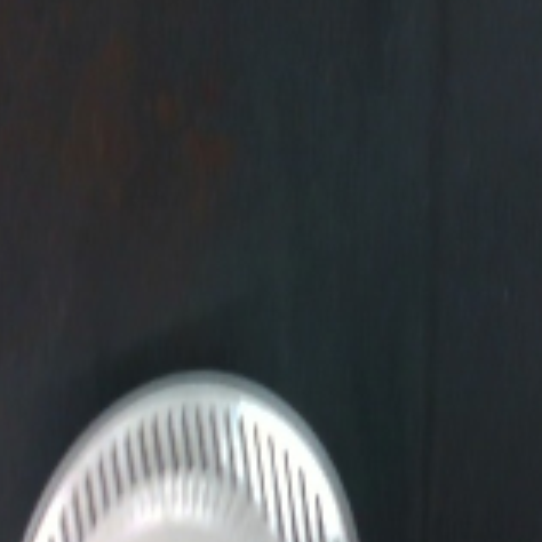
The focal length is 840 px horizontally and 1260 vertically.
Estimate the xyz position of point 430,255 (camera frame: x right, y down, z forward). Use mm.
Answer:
(73, -5, 387)

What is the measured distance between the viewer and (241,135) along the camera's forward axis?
0.36 metres

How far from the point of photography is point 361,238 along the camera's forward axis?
1.244ft

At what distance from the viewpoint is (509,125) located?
39.1cm

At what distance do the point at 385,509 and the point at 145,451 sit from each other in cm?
11.8

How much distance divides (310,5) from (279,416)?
11.9cm

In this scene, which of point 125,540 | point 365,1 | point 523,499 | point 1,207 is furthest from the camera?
point 523,499

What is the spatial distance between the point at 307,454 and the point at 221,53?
0.12 m

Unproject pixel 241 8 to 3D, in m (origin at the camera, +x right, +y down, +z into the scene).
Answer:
(-0.012, -0.074, 0.361)

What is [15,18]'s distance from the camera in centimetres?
34.1

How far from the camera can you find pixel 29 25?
34.3cm

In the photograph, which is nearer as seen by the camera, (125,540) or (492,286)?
(125,540)

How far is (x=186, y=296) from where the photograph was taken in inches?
14.32

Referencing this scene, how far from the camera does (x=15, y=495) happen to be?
0.35 meters

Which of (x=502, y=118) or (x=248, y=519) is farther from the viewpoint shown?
(x=502, y=118)

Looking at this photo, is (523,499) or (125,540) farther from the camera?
(523,499)

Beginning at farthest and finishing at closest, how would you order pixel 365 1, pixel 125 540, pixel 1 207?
1. pixel 365 1
2. pixel 1 207
3. pixel 125 540

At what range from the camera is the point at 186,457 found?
343mm

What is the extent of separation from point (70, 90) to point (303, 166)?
0.330 feet

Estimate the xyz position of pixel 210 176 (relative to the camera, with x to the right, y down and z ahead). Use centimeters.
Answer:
(-2.6, -2.7, 36.3)

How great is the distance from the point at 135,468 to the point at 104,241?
6.5cm

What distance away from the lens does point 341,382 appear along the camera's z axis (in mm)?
381

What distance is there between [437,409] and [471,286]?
4.2cm
